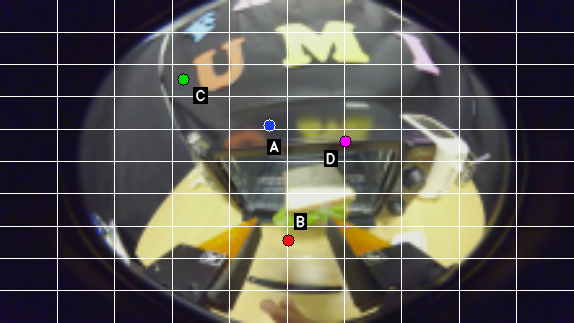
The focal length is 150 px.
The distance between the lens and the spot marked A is 25 centimeters.
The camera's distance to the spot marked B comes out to 25 centimeters.
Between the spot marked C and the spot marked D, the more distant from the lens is the spot marked C.
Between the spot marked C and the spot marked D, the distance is 85 centimeters.
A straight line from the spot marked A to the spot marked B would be 25 centimeters long.
